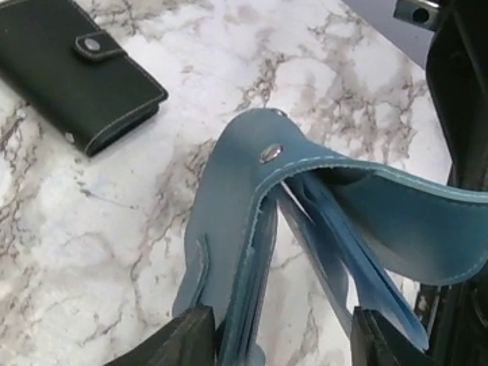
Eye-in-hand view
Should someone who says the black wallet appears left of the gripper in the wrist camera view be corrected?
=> No
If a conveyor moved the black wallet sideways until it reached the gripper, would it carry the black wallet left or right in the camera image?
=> Right
